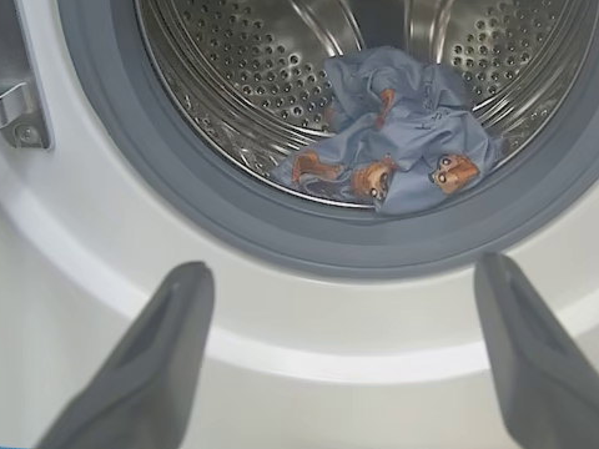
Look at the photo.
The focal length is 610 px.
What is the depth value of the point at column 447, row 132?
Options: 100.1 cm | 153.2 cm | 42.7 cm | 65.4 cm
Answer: 42.7 cm
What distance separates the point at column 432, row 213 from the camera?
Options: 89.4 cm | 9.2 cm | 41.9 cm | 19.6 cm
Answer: 41.9 cm
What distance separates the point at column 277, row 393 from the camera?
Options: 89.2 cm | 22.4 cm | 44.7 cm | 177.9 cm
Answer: 44.7 cm
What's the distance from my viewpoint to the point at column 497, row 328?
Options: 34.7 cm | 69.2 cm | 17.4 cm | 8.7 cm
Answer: 8.7 cm
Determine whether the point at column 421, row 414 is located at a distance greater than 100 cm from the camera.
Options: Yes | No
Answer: No
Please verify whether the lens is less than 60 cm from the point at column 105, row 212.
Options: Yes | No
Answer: Yes
